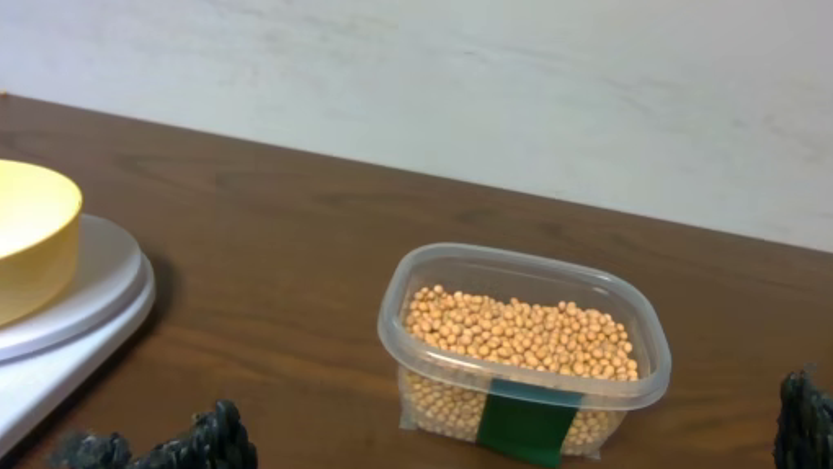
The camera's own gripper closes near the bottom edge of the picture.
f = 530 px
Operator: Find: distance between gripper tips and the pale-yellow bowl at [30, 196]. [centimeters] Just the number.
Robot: 34.6
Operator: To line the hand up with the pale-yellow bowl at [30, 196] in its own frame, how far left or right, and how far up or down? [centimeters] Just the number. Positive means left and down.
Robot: [+27.0, +2.1]
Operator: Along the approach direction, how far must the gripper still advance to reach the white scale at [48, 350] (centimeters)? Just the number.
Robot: 15.1
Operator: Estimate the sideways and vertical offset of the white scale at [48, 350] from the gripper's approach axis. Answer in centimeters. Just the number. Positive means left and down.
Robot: [+23.1, +8.3]
